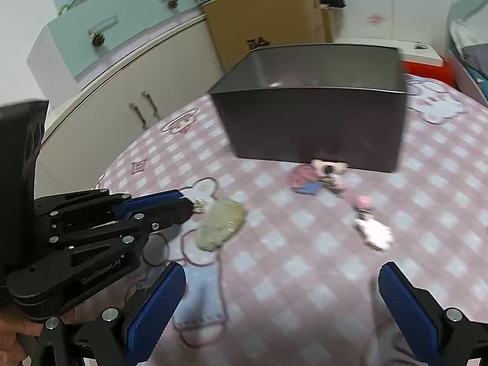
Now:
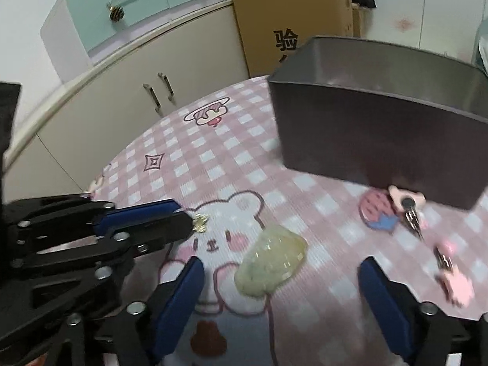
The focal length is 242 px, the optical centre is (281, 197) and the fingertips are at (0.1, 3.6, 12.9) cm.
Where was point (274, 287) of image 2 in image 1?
[221, 241]
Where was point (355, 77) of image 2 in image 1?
[298, 77]
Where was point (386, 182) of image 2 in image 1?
[311, 157]
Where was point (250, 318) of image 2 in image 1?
[205, 267]
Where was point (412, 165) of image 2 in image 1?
[334, 140]
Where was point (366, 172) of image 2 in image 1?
[297, 152]
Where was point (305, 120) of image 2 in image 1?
[245, 119]
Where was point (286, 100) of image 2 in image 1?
[228, 105]
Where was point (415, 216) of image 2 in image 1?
[331, 180]
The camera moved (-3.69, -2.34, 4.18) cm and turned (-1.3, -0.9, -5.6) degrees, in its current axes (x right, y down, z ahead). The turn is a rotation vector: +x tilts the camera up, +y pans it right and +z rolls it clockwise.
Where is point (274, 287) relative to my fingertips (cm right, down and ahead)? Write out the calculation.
Match in image 1: (221, 241)
Lens distortion: small
With the camera's turn undone = (221, 241) rotated by (1.3, 0.9, 5.6) degrees = (222, 229)
Shift in y = 229 - 287 = -58 px
Pixels from centre = 229 - 197 = 32 px
Depth = (focal length × move down - pixels from centre × move ahead) / shift = (242 × (-2.34) - 32 × 4.18) / (-58) = (-566.28 - 133.76) / (-58) = -700.04 / (-58) = 12.1 cm
Right of the camera ≈ -0.4 cm
Down from the camera ≈ 4.7 cm
From the fingertips = (right, down, depth) - fingertips = (-0.4, 4.7, 12.1) - (0.1, 3.6, 12.9) = (-0.5, 1.1, -0.8) cm
Between the fingers? yes
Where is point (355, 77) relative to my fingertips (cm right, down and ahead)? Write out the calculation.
Match in image 1: (298, 77)
Lens distortion: too large to triangulate
Depth ≈ 18.2 cm
Right of the camera ≈ 6.3 cm
Down from the camera ≈ -10.2 cm
From the fingertips = (right, down, depth) - fingertips = (6.3, -10.2, 18.2) - (0.1, 3.6, 12.9) = (6.2, -13.8, 5.3) cm
Between the fingers? no
